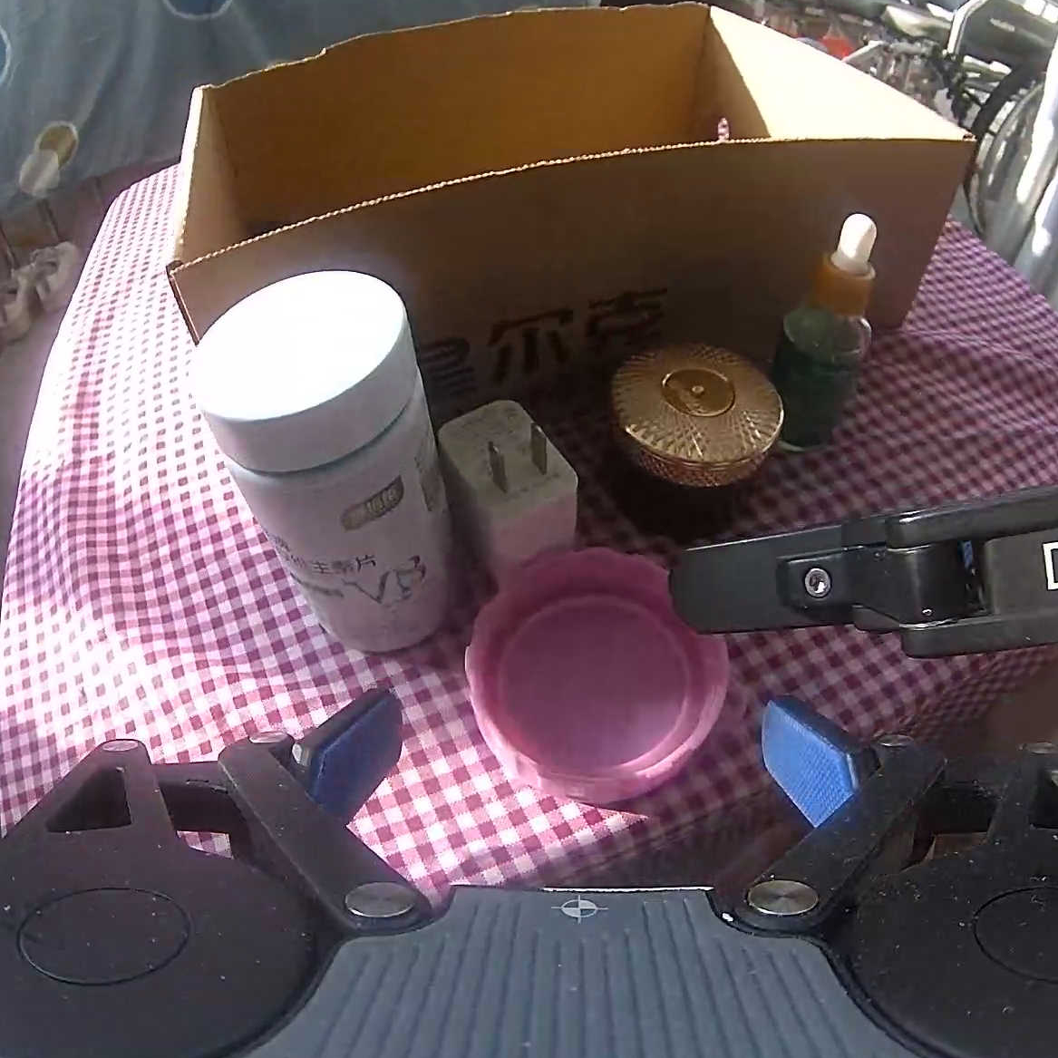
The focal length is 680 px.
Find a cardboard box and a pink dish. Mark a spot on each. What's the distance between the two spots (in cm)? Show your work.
Cardboard box: at (581, 218), depth ≈ 17.9 cm
Pink dish: at (599, 685), depth ≈ 18.8 cm
Difference in the image plane ≈ 13.3 cm
Depth difference = 18.8 − 17.9 = 0.9 cm
Distance = √(difference in the image plane² + depth difference²) = √(13.3² + 0.9²) = 13.3 cm
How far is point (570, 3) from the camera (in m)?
1.172
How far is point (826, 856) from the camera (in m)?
0.068
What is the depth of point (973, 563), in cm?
9.3
